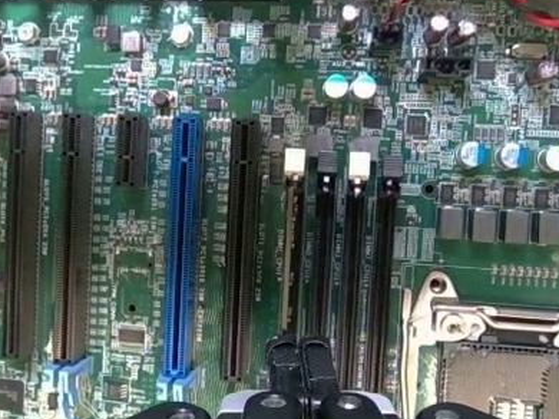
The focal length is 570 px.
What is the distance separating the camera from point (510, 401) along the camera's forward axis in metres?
0.194

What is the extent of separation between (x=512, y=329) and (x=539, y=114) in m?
0.072

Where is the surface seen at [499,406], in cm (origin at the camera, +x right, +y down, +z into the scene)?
(7.4, 6.6, 19.5)

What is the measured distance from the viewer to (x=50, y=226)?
205 mm

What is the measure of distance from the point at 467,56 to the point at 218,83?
84mm

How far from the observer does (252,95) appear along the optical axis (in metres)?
0.197

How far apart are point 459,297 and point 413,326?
0.018 m

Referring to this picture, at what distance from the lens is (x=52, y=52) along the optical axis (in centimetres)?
20.2

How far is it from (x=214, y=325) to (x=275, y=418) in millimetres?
102

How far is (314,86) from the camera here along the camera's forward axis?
19.5 cm

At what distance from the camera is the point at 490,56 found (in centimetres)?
19.0

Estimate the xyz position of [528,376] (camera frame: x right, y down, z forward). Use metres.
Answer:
(0.083, 0.056, 0.193)

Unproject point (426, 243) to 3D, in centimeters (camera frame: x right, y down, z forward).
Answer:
(5.0, 1.1, 19.5)

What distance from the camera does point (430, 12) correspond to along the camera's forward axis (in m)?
0.190

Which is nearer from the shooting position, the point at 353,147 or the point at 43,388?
the point at 353,147

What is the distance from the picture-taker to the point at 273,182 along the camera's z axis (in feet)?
0.648

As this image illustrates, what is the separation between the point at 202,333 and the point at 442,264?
8.7 centimetres

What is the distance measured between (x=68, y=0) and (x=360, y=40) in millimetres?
107

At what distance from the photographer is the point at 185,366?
197 mm
